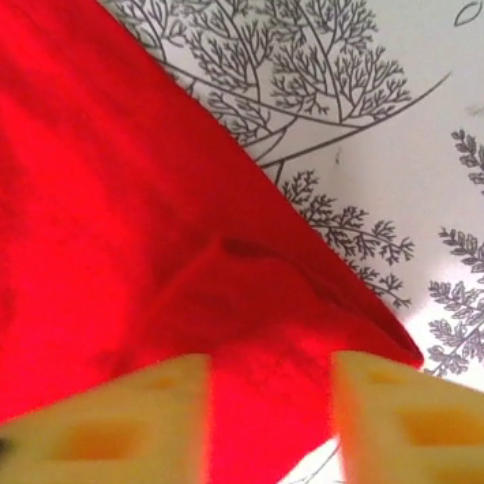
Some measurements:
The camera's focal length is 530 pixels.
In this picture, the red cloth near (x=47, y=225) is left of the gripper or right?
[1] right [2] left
2
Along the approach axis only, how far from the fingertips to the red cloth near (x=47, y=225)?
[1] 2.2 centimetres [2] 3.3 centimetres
2
